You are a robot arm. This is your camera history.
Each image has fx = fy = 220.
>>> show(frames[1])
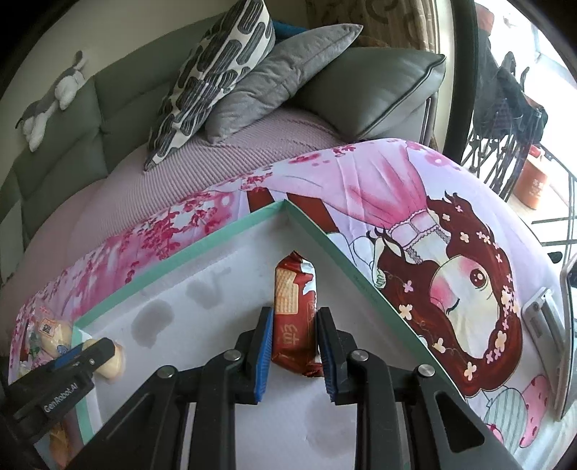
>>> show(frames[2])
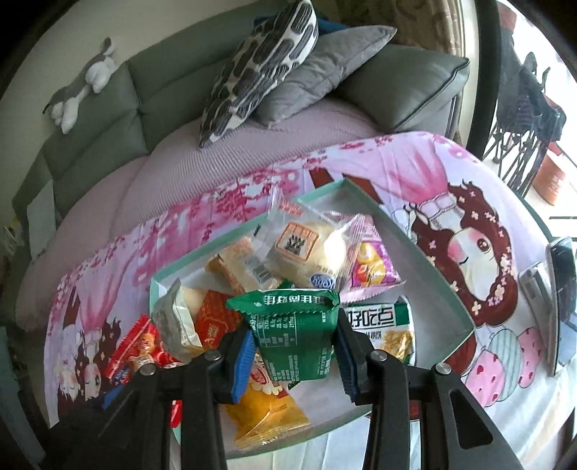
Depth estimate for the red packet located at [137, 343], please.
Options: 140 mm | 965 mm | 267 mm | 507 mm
140 mm
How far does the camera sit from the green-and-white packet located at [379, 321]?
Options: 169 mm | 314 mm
169 mm
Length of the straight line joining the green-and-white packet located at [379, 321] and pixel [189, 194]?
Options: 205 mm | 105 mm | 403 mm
403 mm
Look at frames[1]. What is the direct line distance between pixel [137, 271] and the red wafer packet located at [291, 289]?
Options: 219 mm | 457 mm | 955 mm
219 mm
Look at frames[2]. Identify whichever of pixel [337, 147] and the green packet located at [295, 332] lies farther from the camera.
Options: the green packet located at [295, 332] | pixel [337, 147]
pixel [337, 147]
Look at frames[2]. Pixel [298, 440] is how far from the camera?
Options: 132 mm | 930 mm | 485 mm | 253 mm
132 mm
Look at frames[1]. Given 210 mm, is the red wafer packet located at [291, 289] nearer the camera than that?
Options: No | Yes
Yes
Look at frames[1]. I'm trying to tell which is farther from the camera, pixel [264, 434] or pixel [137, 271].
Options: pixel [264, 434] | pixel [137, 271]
pixel [137, 271]
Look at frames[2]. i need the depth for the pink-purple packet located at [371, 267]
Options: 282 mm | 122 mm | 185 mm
185 mm
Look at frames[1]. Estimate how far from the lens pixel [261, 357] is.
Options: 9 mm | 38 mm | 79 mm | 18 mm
79 mm
